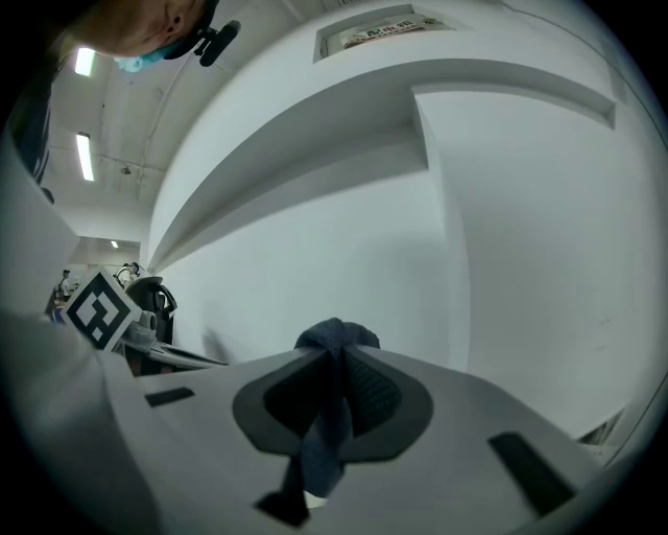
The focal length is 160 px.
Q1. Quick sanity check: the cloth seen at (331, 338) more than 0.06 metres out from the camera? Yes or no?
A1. yes

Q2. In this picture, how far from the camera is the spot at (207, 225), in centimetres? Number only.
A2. 71.2

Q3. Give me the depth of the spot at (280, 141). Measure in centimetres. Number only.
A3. 34.6

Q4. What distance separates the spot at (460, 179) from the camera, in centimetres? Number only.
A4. 17.0

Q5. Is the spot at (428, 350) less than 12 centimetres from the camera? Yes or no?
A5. no

